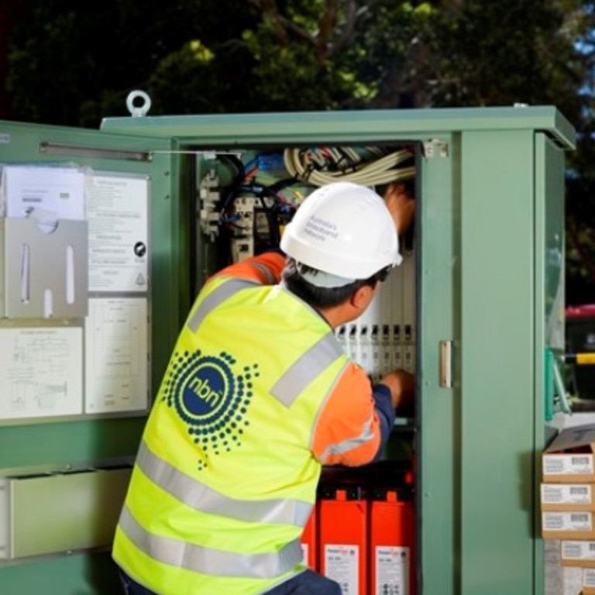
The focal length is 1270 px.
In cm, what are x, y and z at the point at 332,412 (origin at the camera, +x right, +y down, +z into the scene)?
(9, 29, 325)

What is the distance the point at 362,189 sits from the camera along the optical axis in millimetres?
3594

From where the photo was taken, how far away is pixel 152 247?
413 centimetres

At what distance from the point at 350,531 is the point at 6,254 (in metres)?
1.45

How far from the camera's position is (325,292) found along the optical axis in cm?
340

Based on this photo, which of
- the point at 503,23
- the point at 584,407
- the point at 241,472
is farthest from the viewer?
the point at 503,23

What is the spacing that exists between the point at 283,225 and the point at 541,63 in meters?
11.4

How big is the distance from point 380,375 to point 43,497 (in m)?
1.20

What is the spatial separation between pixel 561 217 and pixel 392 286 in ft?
2.60

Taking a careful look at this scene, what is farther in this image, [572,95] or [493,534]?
[572,95]

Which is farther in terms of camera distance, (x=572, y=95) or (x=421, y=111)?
(x=572, y=95)

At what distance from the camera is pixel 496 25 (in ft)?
48.5

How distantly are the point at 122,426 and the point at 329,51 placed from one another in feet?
39.1

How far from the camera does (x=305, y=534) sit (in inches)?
168

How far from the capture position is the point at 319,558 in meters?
4.26

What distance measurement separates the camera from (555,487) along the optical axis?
3.92m

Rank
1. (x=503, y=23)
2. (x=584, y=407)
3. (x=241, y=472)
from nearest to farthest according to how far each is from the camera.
(x=241, y=472)
(x=584, y=407)
(x=503, y=23)

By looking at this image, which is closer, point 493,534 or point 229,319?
point 229,319

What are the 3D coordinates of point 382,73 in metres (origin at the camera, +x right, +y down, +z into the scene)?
(1.06, -2.78, 15.80)

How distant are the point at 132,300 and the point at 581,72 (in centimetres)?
1284

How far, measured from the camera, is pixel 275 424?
3217 millimetres

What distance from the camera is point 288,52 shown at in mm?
14250

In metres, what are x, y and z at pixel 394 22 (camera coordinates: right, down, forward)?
(1.18, -3.34, 15.45)
